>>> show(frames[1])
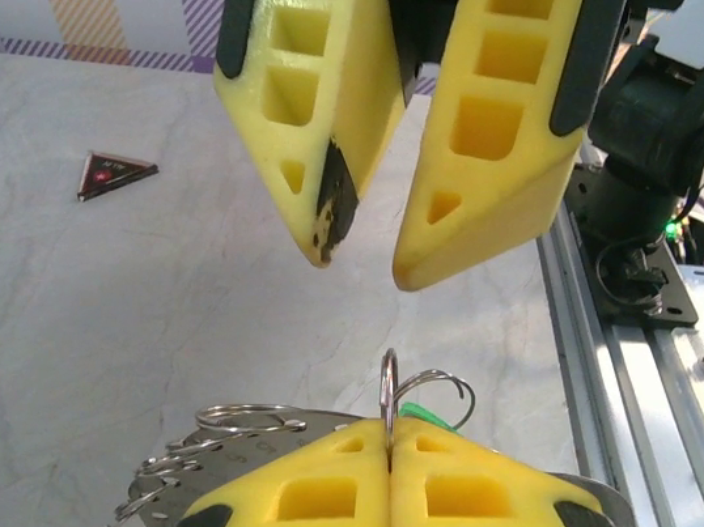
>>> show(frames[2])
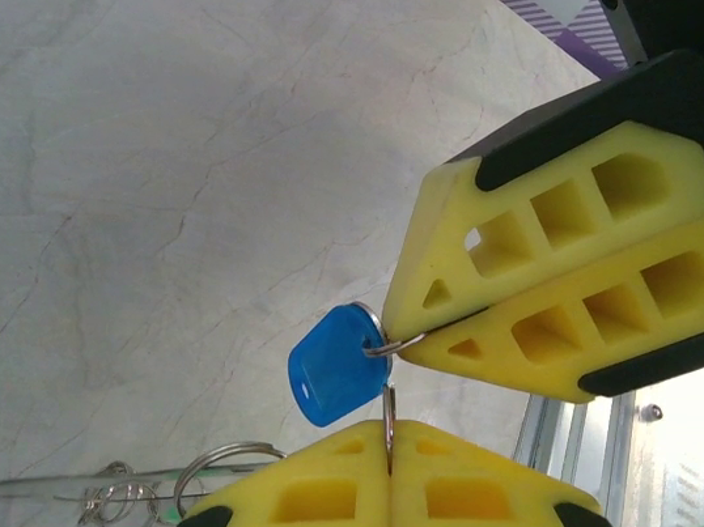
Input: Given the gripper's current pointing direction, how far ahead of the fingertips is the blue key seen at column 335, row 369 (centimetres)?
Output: 1.5 centimeters
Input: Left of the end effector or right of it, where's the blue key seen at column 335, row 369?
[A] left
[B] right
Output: A
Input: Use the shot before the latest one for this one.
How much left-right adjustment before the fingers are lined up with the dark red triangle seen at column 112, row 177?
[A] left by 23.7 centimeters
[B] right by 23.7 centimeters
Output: A
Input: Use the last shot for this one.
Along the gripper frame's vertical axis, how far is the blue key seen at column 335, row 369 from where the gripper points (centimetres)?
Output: up by 0.7 centimeters
